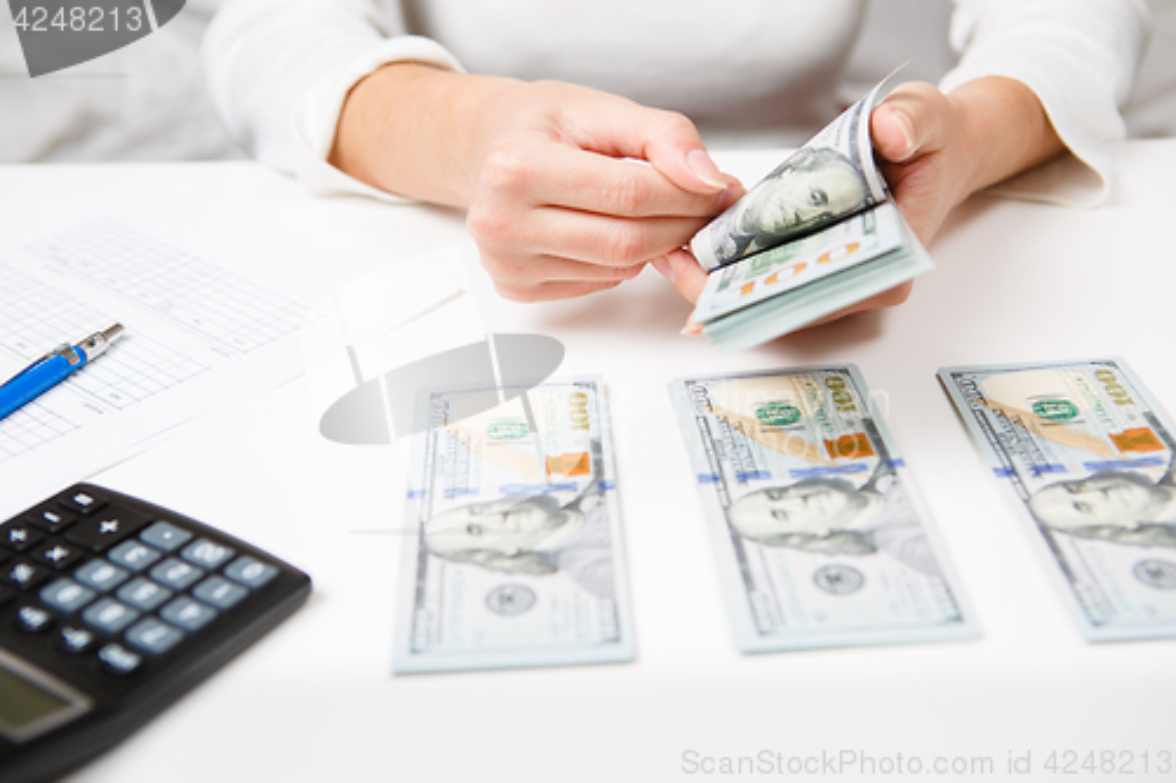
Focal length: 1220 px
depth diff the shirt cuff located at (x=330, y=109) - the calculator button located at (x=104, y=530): 0.208 meters
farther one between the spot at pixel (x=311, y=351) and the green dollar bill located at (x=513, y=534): The spot at pixel (x=311, y=351)
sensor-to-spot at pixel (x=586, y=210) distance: 0.450 meters
